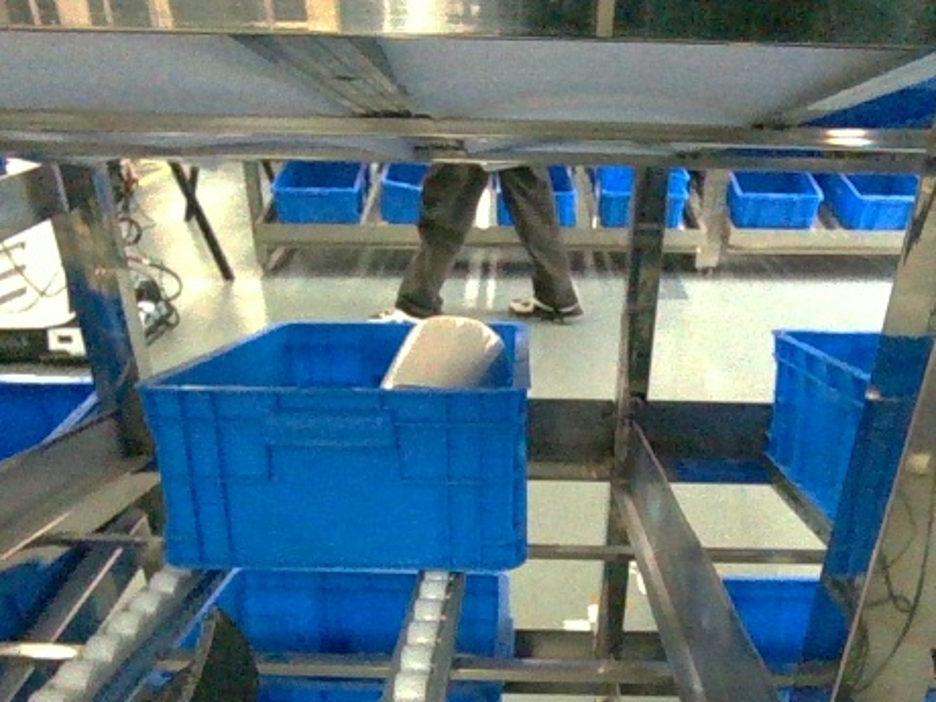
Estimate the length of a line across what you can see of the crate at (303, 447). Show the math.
Physical size ≈ 30.1 cm
Endpoints: (157, 447), (525, 447)
Size in the image = 525 − 157 = 368 px
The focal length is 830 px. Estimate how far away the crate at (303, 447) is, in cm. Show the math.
Depth = focal length × physical size / size in the image = 830 × 30.1 / 368 = 67.9 cm
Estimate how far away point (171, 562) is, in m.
0.701
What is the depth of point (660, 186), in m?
0.919
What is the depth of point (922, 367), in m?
0.260
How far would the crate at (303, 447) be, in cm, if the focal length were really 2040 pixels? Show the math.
Depth = focal length × physical size / size in the image = 2040 × 30.1 / 368 = 166.9 cm
